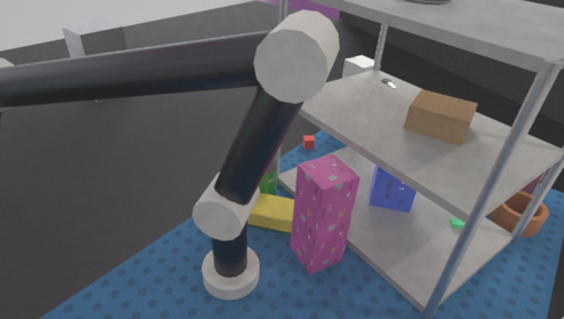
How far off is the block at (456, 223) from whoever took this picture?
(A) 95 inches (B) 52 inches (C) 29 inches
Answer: C
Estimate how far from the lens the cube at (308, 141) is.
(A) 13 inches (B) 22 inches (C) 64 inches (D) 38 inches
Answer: D
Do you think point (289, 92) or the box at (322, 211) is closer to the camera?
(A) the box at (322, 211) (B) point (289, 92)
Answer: B
